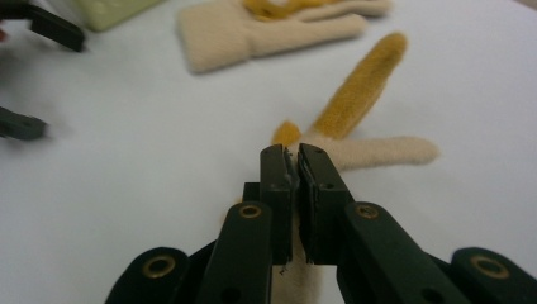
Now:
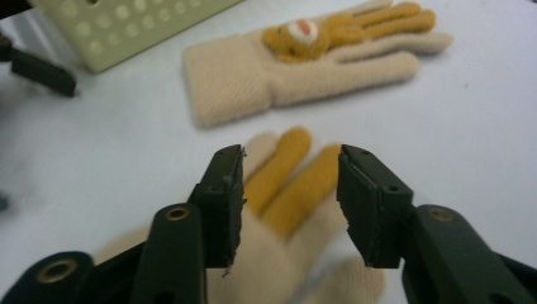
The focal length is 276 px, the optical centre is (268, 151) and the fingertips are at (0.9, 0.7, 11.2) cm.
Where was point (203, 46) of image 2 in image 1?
[194, 7]
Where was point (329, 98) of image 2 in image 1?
[297, 49]
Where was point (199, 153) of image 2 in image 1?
[196, 96]
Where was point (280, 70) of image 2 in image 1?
[257, 27]
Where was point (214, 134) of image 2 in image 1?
[207, 79]
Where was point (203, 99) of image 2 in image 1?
[195, 50]
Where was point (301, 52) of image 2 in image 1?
[273, 12]
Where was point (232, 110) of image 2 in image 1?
[220, 59]
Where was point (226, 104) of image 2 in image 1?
[214, 54]
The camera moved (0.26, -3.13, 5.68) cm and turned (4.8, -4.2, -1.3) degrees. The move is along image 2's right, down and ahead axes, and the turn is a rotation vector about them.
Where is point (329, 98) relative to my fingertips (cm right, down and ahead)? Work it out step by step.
In image 1: (297, 49)
Lens distortion: small
Without the rotation = (297, 49) rotated by (-4.8, 4.2, 1.3) degrees = (319, 75)
Shift in y = 75 - 98 = -23 px
Pixels from centre = 75 - 151 = -76 px
Depth = (focal length * move down - pixels from centre * move ahead) / shift = (276 * (-3.13) - (-76) * 5.68) / (-23) = (-863.88 - (-431.68)) / (-23) = -432.2 / (-23) = 18.8 cm
Right of the camera = (x - centre x) * depth / focal length = (329 - 268) * 18.8 / 276 = 4.2 cm
Down from the camera = (y - centre y) * depth / focal length = (98 - 151) * 18.8 / 276 = -3.6 cm
From the fingertips = (right, down, depth) - fingertips = (4.2, -3.6, 18.8) - (0.9, 0.7, 11.2) = (3.3, -4.3, 7.6) cm
Between the fingers? no
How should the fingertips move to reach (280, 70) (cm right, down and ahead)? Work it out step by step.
In image 1: (257, 27)
Lens distortion: small
Without the rotation = (257, 27) rotated by (-4.8, 4.2, 1.3) degrees = (280, 54)
Shift in y = 54 - 70 = -16 px
Pixels from centre = 54 - 151 = -97 px
Depth = (focal length * move down - pixels from centre * move ahead) / shift = (276 * (-3.13) - (-97) * 5.68) / (-16) = (-863.88 - (-550.96)) / (-16) = -312.92 / (-16) = 19.6 cm
Right of the camera = (x - centre x) * depth / focal length = (280 - 268) * 19.6 / 276 = 0.9 cm
Down from the camera = (y - centre y) * depth / focal length = (70 - 151) * 19.6 / 276 = -5.8 cm
From the fingertips = (right, down, depth) - fingertips = (0.9, -5.8, 19.6) - (0.9, 0.7, 11.2) = (0.0, -6.5, 8.4) cm
Between the fingers? no
